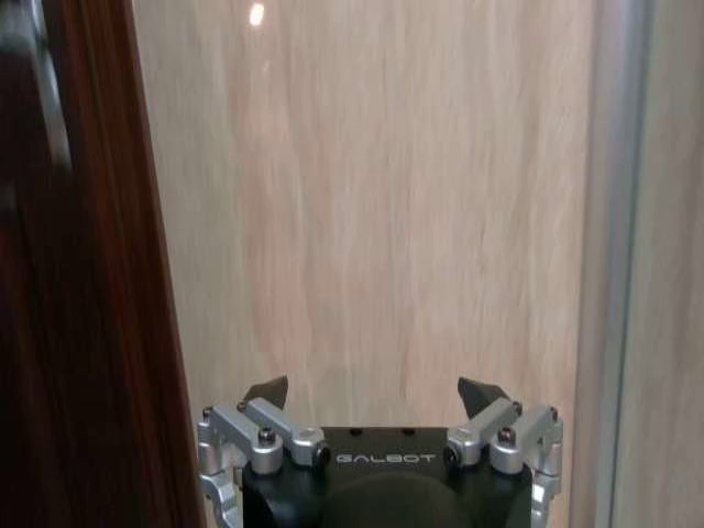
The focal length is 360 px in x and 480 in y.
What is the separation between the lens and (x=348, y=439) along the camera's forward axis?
135 millimetres
